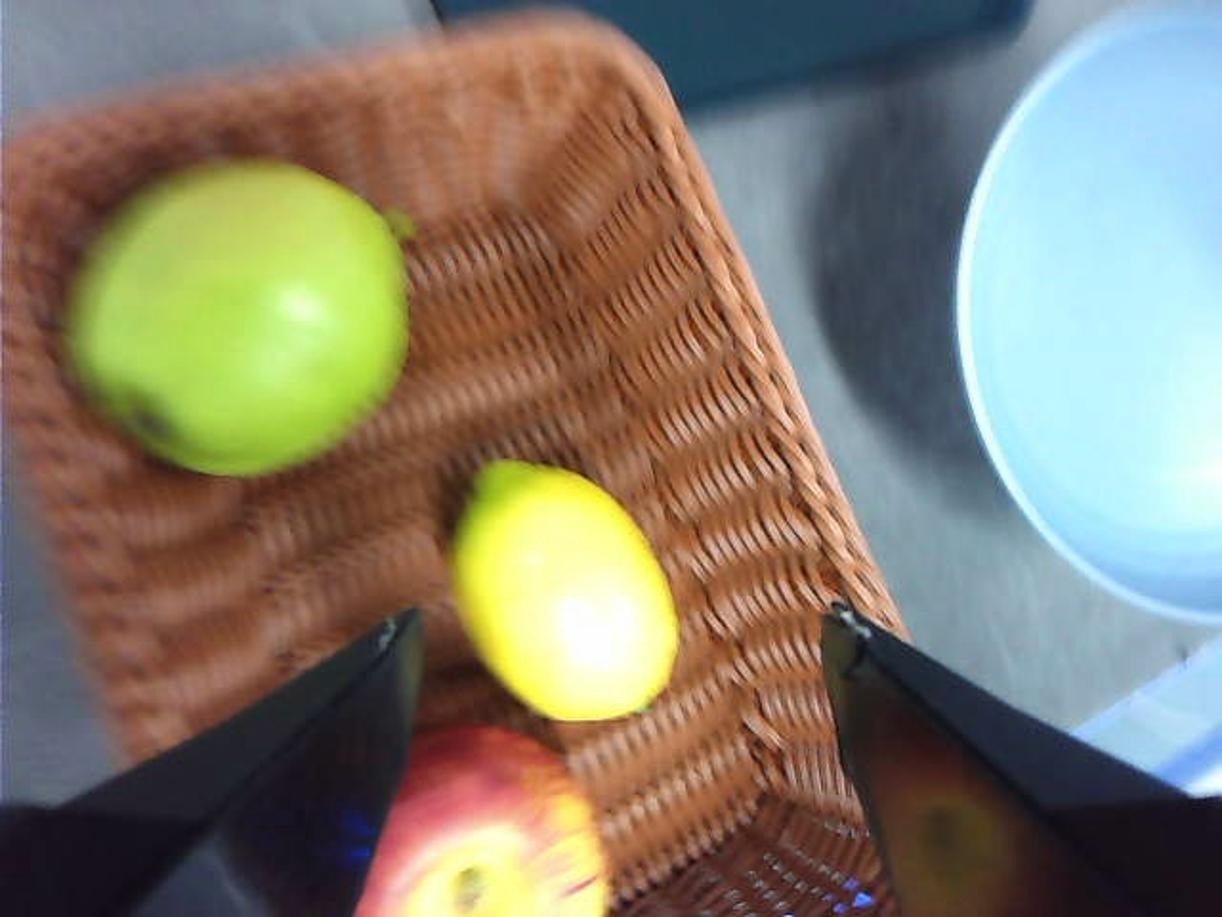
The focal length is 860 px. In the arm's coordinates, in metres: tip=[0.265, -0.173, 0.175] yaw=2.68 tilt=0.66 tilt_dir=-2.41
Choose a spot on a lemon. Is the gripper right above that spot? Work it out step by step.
Lemon: pixel (564, 591)
Where the gripper would land: (517, 656)
Error right in the image ≈ 0.010 m
Error up in the image ≈ 0.017 m
Image right, in the arm's axes = (cos(yaw), sin(yaw)) = (cos(2.68), sin(2.68)) = (-0.895, 0.445)
Image up, in the arm's axes = (-sin(yaw), cos(yaw)) = (-0.445, -0.895)
Move = error right × image right + error up × image up = 0.010 × (-0.895, 0.445) + 0.017 × (-0.445, -0.895) = (-0.017, -0.011) m
Target = tip + move = (0.265, -0.173) + (-0.017, -0.011) = (0.248, -0.184) m
Length of the move = √((-0.017)² + (-0.011)²) = 0.02025 m
Lined up (within 0.02 m)? 0.02025 ≥ 0.02, so no
